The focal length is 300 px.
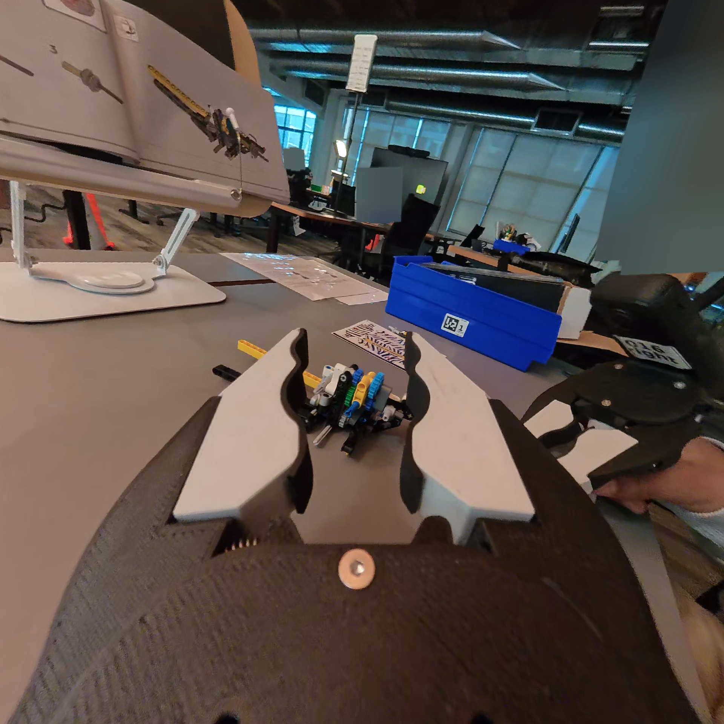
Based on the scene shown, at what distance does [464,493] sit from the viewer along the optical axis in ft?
0.22

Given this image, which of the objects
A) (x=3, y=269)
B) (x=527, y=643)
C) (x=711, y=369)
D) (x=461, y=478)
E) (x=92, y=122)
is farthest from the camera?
(x=3, y=269)

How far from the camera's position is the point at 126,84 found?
10.41 inches

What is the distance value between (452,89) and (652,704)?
6.56m

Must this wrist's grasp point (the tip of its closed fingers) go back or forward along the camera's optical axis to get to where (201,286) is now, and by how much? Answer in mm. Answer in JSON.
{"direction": "forward", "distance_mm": 295}

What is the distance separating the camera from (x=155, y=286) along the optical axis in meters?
0.41

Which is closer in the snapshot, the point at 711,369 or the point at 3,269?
the point at 711,369

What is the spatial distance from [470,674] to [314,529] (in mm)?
155

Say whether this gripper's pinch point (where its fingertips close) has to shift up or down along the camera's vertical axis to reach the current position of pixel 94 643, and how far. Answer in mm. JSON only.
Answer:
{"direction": "down", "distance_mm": 56}

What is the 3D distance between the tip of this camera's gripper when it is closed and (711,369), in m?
0.24

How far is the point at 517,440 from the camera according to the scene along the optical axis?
0.258 ft

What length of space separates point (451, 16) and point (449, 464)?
6.10 metres

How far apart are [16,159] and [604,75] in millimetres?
5839

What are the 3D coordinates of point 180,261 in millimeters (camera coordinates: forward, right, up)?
(533, -319, 176)

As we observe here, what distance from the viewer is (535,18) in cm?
342.3

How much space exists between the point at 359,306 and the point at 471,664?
21.88 inches

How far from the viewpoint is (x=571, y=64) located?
3501 millimetres

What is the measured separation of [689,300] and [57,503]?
36.7 cm

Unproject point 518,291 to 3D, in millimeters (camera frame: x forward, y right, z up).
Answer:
(496, 256, 115)

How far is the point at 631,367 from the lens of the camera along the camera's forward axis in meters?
0.23

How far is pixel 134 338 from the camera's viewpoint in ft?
0.98

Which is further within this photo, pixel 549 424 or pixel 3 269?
pixel 3 269

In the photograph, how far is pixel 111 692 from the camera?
38mm

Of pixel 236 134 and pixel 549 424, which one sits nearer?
pixel 549 424

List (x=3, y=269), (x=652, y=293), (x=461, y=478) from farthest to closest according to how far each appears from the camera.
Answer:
(x=3, y=269) → (x=652, y=293) → (x=461, y=478)

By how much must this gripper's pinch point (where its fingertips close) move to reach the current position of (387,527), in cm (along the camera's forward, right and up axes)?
(3.8, 1.6, -11.9)

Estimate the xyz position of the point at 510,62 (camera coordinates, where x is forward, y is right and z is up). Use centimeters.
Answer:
(411.3, 200.4, 405.2)
